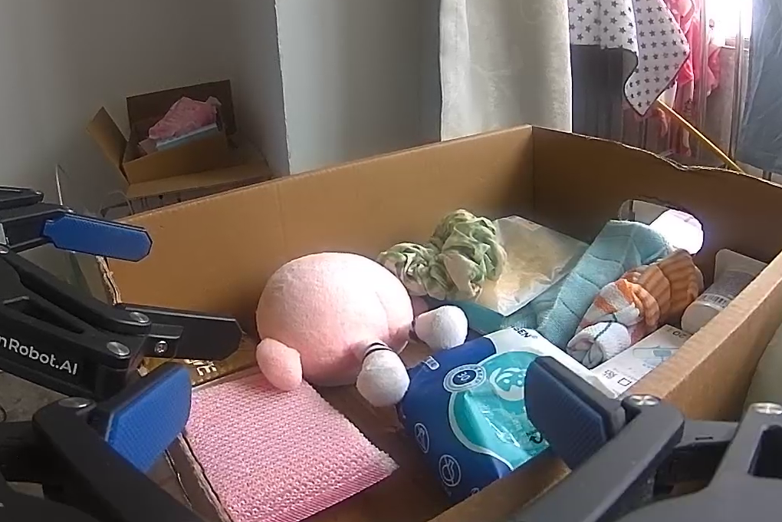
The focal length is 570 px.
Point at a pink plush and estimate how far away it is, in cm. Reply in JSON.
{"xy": [329, 310], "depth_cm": 35.6}
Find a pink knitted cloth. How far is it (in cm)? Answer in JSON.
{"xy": [277, 456], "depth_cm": 28.6}
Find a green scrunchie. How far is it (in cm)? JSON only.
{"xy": [464, 255], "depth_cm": 41.6}
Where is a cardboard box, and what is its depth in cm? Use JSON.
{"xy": [214, 255], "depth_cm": 36.9}
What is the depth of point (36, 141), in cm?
142.7
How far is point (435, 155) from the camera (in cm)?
45.5
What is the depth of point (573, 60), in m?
1.192
